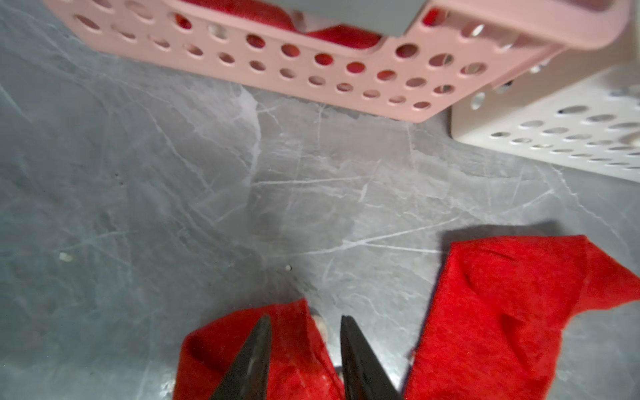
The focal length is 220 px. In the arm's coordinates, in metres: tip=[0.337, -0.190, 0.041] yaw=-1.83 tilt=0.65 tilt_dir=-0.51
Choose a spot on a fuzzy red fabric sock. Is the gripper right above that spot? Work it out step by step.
Fuzzy red fabric sock: pixel (514, 285)
Spot straight below the gripper: (303, 314)
Gap right in the image ≈ 0.122 m
Gap up in the image ≈ 0.009 m
Image right, in the arm's axes = (cos(yaw), sin(yaw)) = (cos(-1.83), sin(-1.83)) = (-0.256, -0.967)
Image up, in the arm's axes = (-sin(yaw), cos(yaw)) = (0.967, -0.256)
Move = gap right × image right + gap up × image up = 0.122 × (-0.256, -0.967) + 0.009 × (0.967, -0.256) = (-0.023, -0.120) m
New position = tip + move = (0.337, -0.190) + (-0.023, -0.120) = (0.314, -0.310) m
Length of the move = √((-0.023)² + (-0.120)²) = 0.122 m
Lined up (within 0.02 m)? 0.122 ≥ 0.02, so no
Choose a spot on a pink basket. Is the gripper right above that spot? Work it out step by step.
Pink basket: pixel (463, 49)
Spot straight below the gripper: (303, 314)
Gap right in the image ≈ 0.050 m
Gap up in the image ≈ 0.098 m
Image right, in the arm's axes = (cos(yaw), sin(yaw)) = (cos(-1.83), sin(-1.83)) = (-0.256, -0.967)
Image up, in the arm's axes = (-sin(yaw), cos(yaw)) = (0.967, -0.256)
Move = gap right × image right + gap up × image up = 0.050 × (-0.256, -0.967) + 0.098 × (0.967, -0.256) = (0.082, -0.073) m
New position = tip + move = (0.337, -0.190) + (0.082, -0.073) = (0.419, -0.263) m
Length of the move = √(0.082² + (-0.073)²) = 0.110 m
Lined up (within 0.02 m)? 0.110 ≥ 0.02, so no
